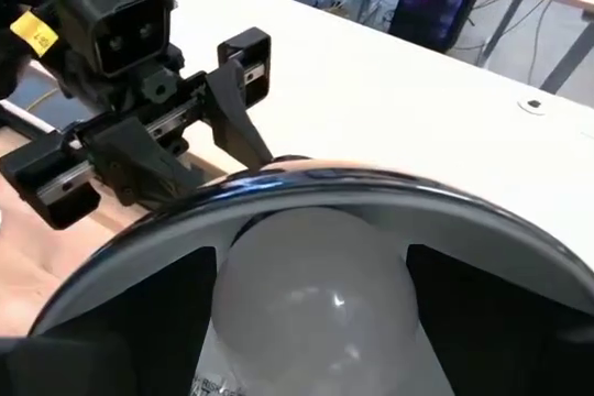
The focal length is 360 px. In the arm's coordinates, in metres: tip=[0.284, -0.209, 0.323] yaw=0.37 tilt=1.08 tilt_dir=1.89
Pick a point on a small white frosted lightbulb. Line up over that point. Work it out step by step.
Small white frosted lightbulb: pixel (301, 289)
Where the gripper would land: (314, 259)
Offset right in the image ≈ -0.006 m
Offset up in the image ≈ -0.015 m
Image right, in the arm's axes = (cos(yaw), sin(yaw)) = (cos(0.37), sin(0.37)) = (0.932, 0.362)
Image up, in the arm's axes = (-sin(yaw), cos(yaw)) = (-0.362, 0.932)
Move = offset right · image right + offset up · image up = -0.006 · (0.932, 0.362) + (-0.015) · (-0.362, 0.932) = (0.000, -0.016) m
Goal = tip + move = (0.284, -0.209) + (0.000, -0.016) = (0.284, -0.225) m
Length of the move = √(0.000² + (-0.016)²) = 0.016 m
Lined up already (within 0.02 m)? 0.016 < 0.02, so yes
